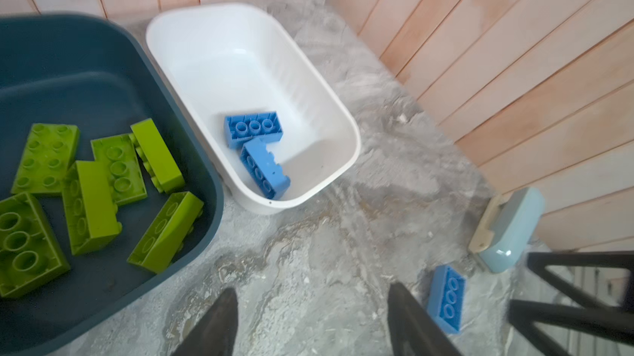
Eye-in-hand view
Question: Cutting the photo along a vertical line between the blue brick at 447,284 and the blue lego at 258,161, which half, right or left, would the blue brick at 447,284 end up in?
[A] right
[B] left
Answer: A

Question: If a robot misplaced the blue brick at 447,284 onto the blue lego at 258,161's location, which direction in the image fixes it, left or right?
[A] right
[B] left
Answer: A

